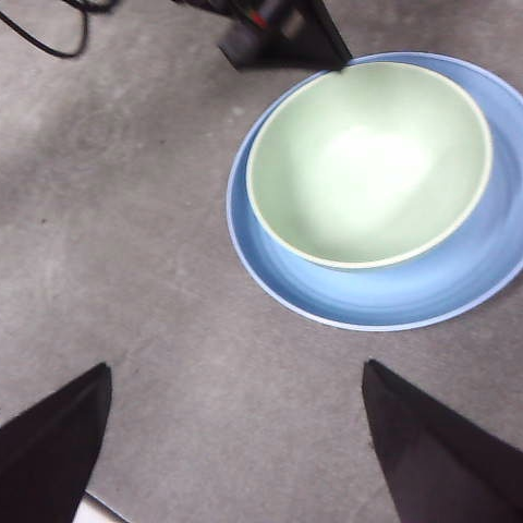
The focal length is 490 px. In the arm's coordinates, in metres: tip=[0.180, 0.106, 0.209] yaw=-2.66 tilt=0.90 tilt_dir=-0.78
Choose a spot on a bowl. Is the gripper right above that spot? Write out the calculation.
Bowl: at (369, 163)
Spot straight below the gripper: (352, 453)
Gap right in the image: about 0.032 m
Gap up in the image: about 0.187 m
Image right, in the arm's axes = (cos(yaw), sin(yaw)) = (cos(-2.66), sin(-2.66)) = (-0.886, -0.463)
Image up, in the arm's axes = (-sin(yaw), cos(yaw)) = (0.463, -0.886)
Move = gap right * image right + gap up * image up = 0.032 * (-0.886, -0.463) + 0.187 * (0.463, -0.886) = (0.058, -0.180) m
Goal = tip + move = (0.180, 0.106) + (0.058, -0.180) = (0.238, -0.074) m
Distance to move = sqrt(0.058^2 + (-0.180)^2) = 0.189 m
Lined up (within 0.02 m)? 0.189 >= 0.02, so no
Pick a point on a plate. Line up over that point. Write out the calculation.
Plate: at (401, 294)
Spot straight below the gripper: (352, 453)
Gap right in the image: about 0.039 m
Gap up in the image: about 0.090 m
Image right, in the arm's axes = (cos(yaw), sin(yaw)) = (cos(-2.66), sin(-2.66)) = (-0.886, -0.463)
Image up, in the arm's axes = (-sin(yaw), cos(yaw)) = (0.463, -0.886)
Move = gap right * image right + gap up * image up = 0.039 * (-0.886, -0.463) + 0.090 * (0.463, -0.886) = (0.007, -0.098) m
Goal = tip + move = (0.180, 0.106) + (0.007, -0.098) = (0.187, 0.008) m
Distance to move = sqrt(0.007^2 + (-0.098)^2) = 0.098 m
Lined up before the move (within 0.02 m)? 0.098 >= 0.02, so no
